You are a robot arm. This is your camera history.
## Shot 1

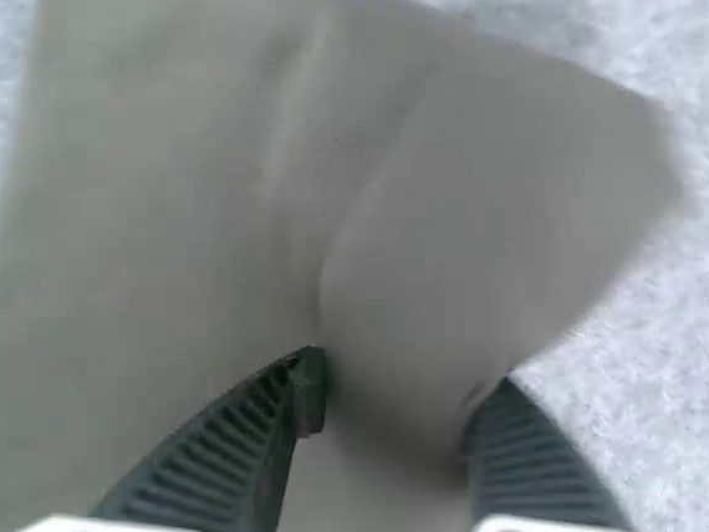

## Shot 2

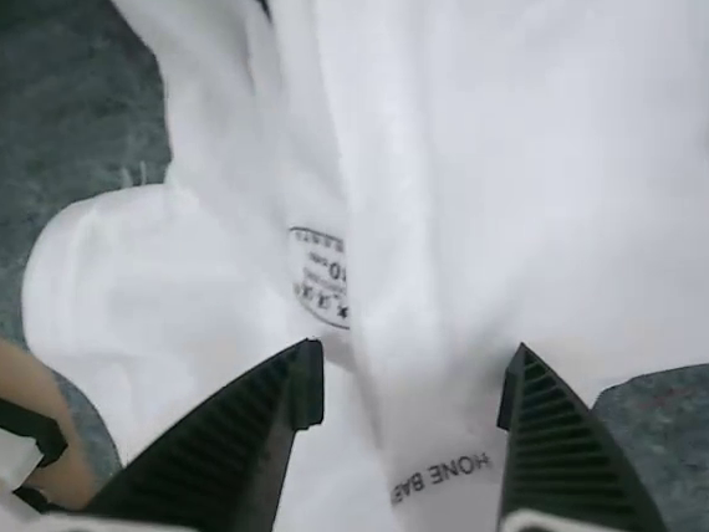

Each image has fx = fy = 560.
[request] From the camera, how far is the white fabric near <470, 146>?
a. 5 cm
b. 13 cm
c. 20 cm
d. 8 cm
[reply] b
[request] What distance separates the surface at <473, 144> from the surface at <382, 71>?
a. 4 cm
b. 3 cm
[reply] b
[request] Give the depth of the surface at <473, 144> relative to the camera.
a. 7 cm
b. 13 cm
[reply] b
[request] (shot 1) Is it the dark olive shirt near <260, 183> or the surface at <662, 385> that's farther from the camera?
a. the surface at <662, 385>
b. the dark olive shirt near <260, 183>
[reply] a
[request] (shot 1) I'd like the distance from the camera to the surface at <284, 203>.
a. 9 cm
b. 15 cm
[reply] b
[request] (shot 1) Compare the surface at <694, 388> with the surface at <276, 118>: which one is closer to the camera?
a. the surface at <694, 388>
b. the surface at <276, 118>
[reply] b
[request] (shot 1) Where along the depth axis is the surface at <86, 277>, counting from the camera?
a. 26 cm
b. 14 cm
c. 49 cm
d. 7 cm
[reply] b
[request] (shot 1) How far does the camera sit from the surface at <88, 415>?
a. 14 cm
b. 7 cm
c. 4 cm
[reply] a
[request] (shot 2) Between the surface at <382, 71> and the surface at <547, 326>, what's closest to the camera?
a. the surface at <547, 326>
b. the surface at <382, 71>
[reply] b
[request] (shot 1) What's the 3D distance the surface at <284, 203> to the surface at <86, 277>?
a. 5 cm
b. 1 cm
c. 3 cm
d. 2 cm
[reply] a
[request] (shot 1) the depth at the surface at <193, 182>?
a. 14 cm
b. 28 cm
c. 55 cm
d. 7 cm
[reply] a
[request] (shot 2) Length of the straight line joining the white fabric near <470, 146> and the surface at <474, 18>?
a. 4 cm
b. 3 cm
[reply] b
